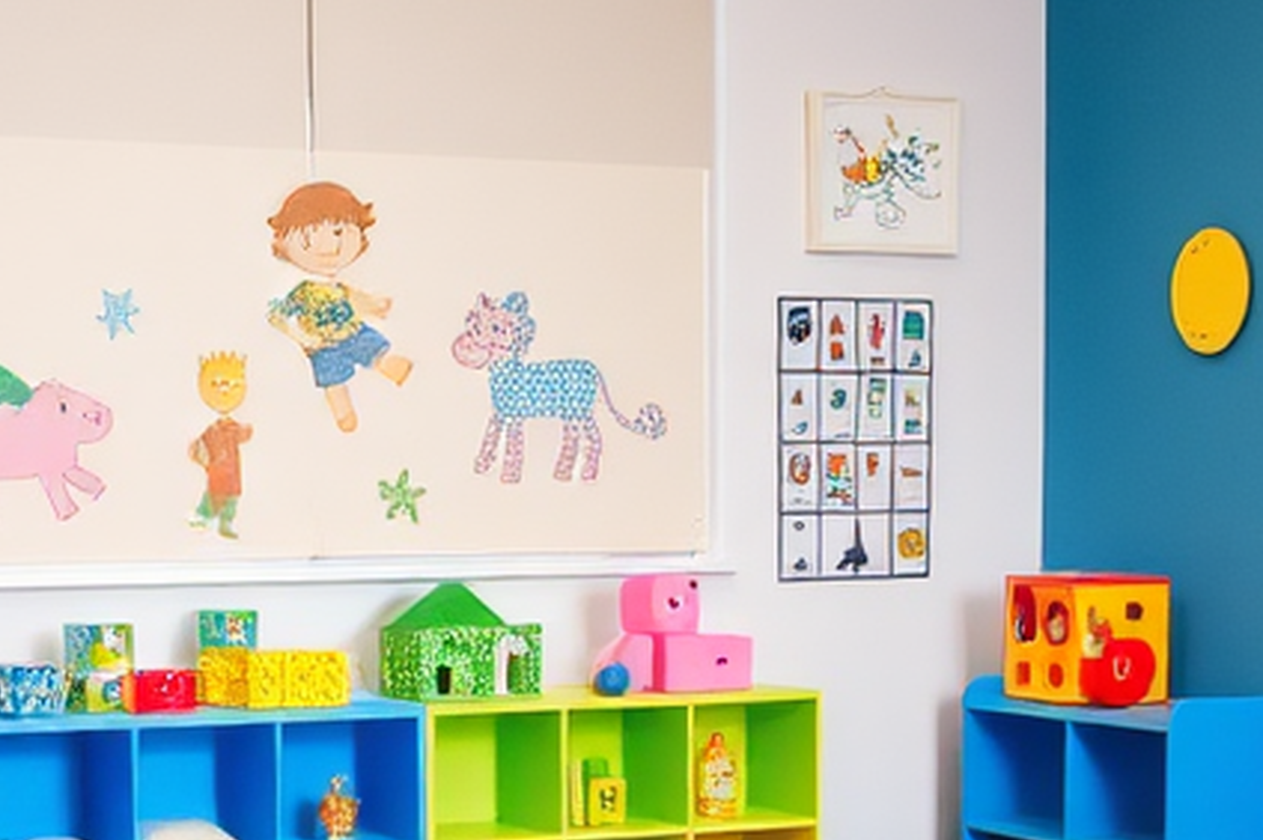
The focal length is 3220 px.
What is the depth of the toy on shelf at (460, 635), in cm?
614.8
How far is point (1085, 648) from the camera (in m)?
6.395
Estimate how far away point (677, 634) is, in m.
6.363
